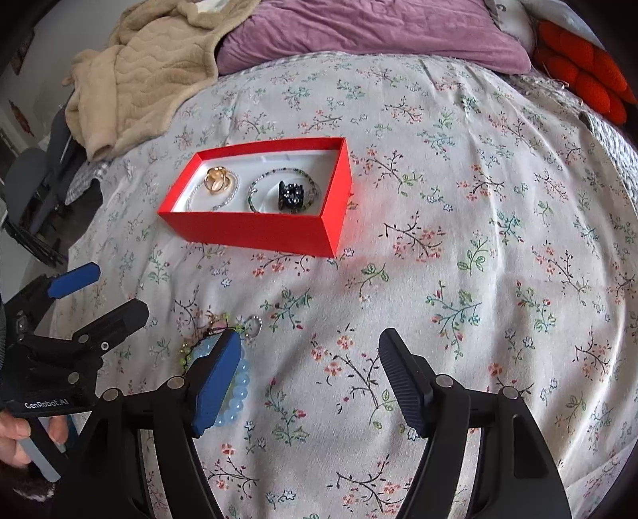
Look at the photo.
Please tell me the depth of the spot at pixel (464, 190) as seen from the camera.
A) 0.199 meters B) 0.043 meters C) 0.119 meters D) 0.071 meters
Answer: A)
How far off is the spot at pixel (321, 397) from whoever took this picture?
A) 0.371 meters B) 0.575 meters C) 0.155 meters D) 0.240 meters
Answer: C)
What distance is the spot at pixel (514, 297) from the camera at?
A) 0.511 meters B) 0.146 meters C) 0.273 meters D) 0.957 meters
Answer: B)
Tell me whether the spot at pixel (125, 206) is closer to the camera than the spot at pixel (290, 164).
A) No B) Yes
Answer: A)
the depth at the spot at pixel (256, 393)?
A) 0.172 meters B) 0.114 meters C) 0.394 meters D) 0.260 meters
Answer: A)
